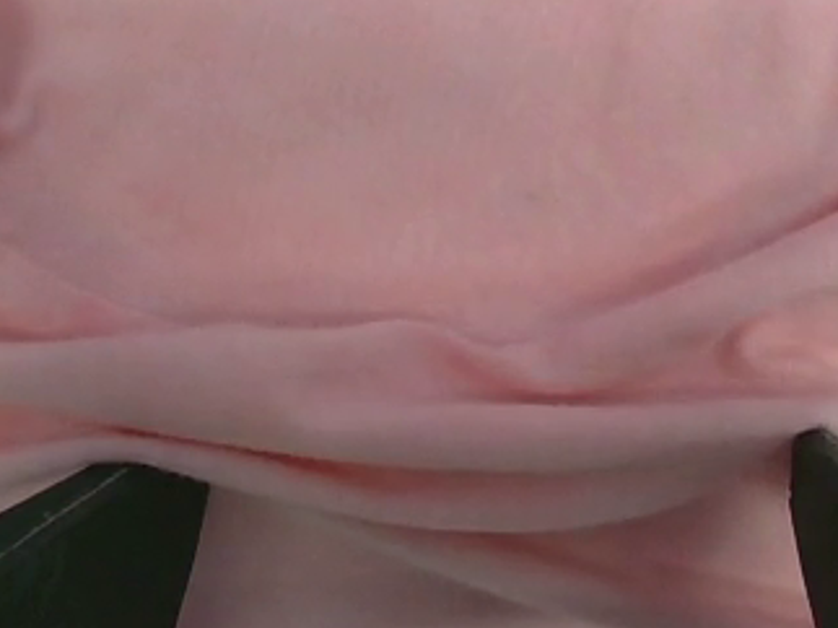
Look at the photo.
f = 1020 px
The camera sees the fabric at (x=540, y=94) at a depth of 15 cm.
